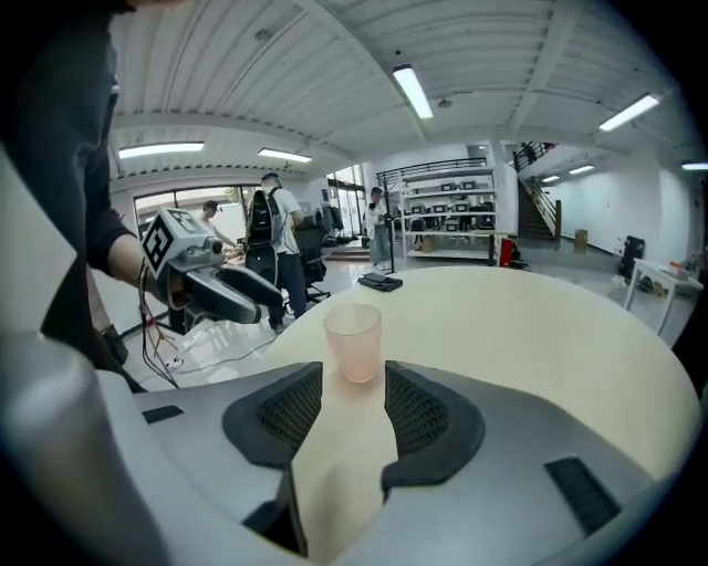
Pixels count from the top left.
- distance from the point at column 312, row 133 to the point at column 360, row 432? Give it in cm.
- 408.3 centimetres.
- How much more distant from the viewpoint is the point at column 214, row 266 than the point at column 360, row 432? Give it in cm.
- 3.3 centimetres.
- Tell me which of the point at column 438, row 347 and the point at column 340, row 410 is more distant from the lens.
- The point at column 438, row 347.
